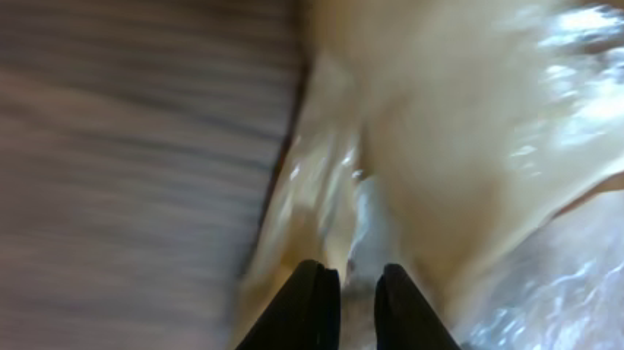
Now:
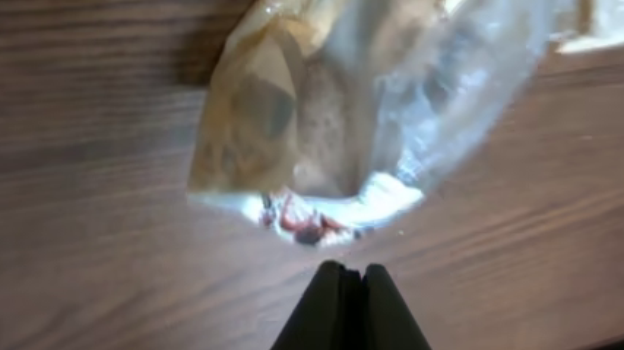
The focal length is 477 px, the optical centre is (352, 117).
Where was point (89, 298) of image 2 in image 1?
out of view
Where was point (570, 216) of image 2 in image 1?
out of view
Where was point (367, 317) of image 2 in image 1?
on the gripper
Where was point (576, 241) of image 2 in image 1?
out of view
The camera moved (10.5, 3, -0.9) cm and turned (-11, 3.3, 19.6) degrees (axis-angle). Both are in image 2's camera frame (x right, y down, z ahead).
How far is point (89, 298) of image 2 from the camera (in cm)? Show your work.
In image 1: out of view, so can't triangulate
Depth: about 22.0 cm
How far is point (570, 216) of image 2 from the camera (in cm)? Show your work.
In image 1: out of view, so can't triangulate
Depth: about 28.4 cm
